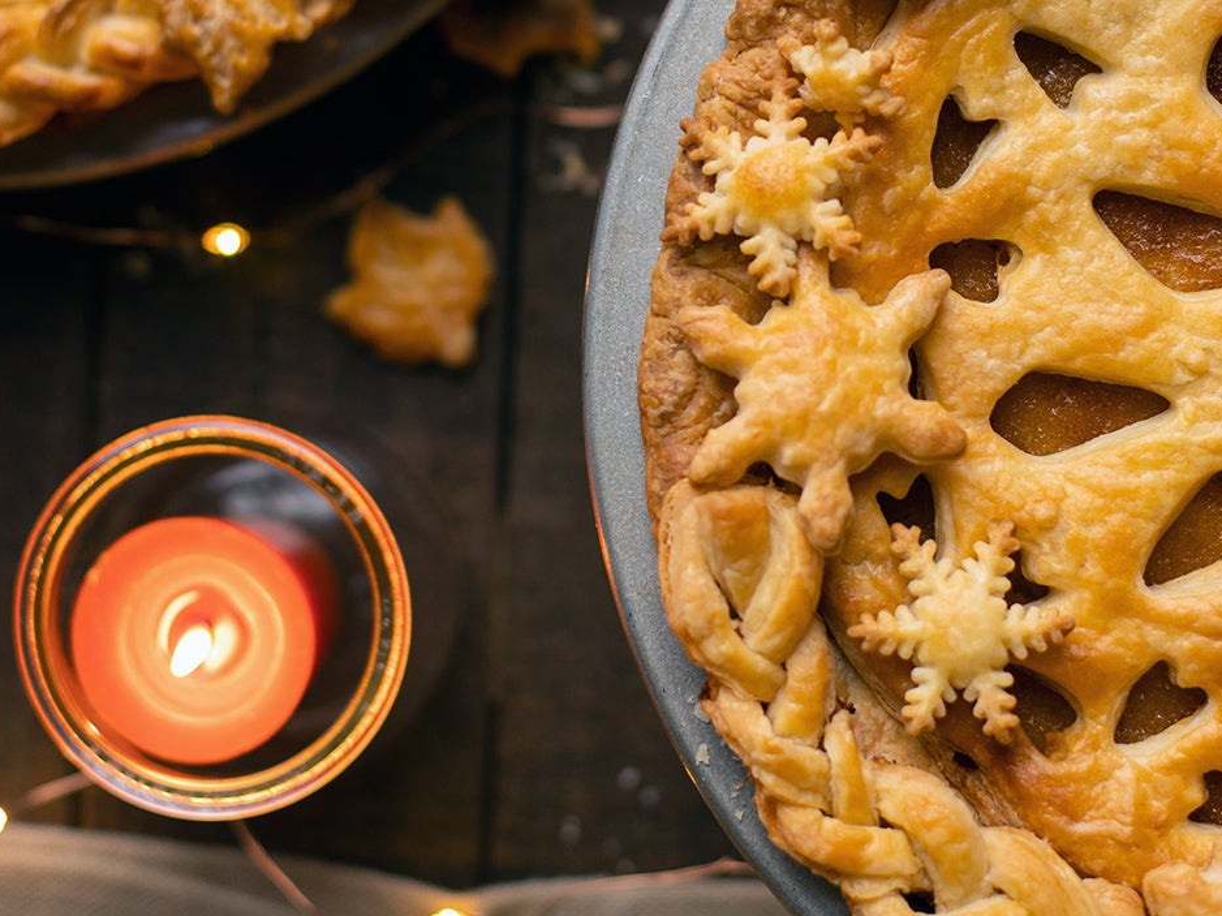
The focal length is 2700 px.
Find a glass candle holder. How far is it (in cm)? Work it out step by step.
Position in the image: (207, 610)
Opposite edges: (86, 774), (330, 455)
Span in the image = √((330 - 86)² + (774 - 455)²) = 402 px
True span ≈ 6.4 cm
Distance = focal length · true span / span in the image = 2700 · 6.4 / 402 = 43.0 cm
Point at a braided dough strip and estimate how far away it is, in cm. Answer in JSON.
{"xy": [876, 779], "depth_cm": 36.5}
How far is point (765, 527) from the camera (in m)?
0.362
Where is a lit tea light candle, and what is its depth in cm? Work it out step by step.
Position in the image: (196, 636)
Opposite edges: (90, 706), (321, 559)
Span in the image = √((321 - 90)² + (706 - 559)²) = 274 px
True span ≈ 4.3 cm
Distance = focal length · true span / span in the image = 2700 · 4.3 / 274 = 42.4 cm
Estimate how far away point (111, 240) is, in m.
0.459
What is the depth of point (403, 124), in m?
0.457
